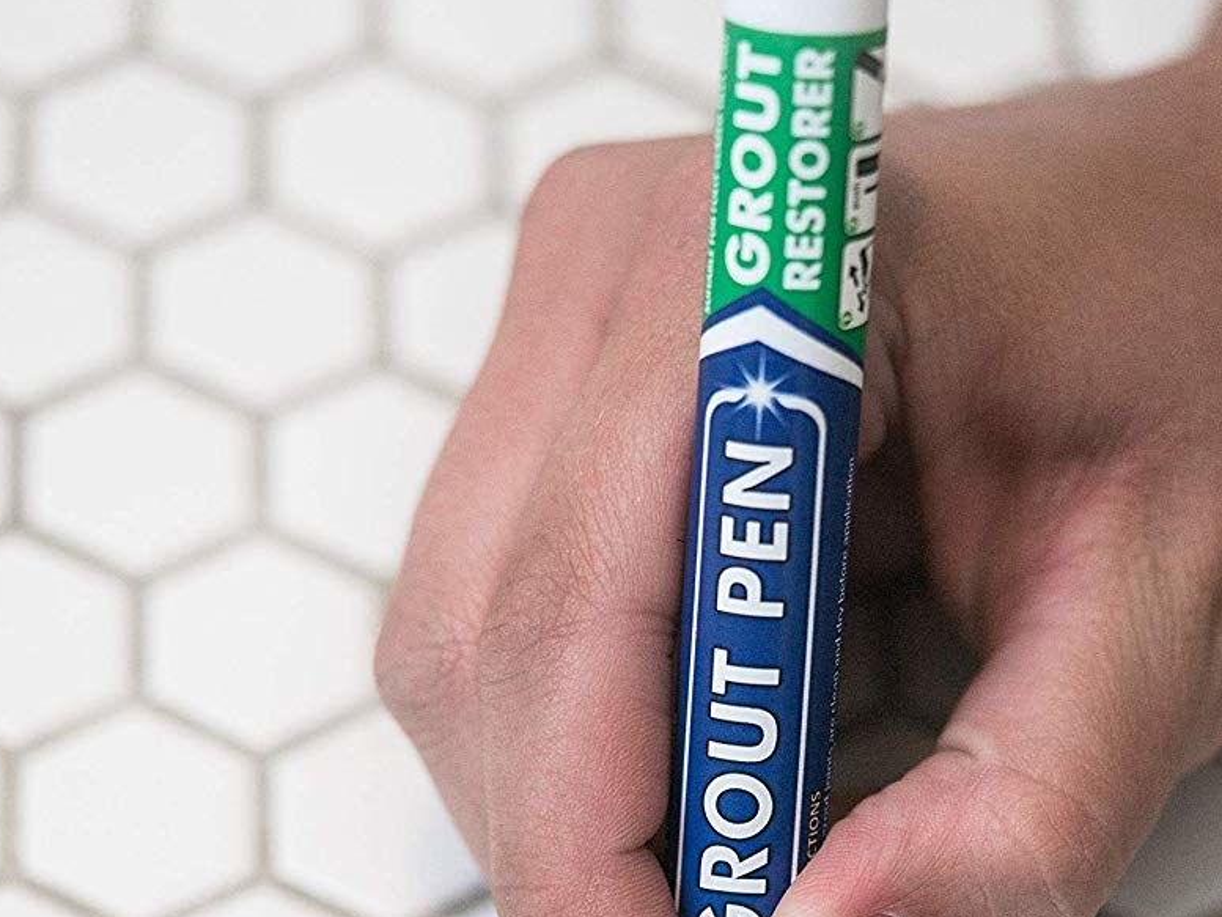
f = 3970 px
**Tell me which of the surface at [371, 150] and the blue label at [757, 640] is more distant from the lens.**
The surface at [371, 150]

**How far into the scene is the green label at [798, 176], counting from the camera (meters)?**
Around 0.334 m

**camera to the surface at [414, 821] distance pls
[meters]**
Around 0.416 m

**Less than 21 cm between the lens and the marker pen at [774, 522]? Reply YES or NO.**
NO

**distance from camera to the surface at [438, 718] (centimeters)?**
Around 38.7 cm

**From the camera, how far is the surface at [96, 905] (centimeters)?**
Around 40.9 cm

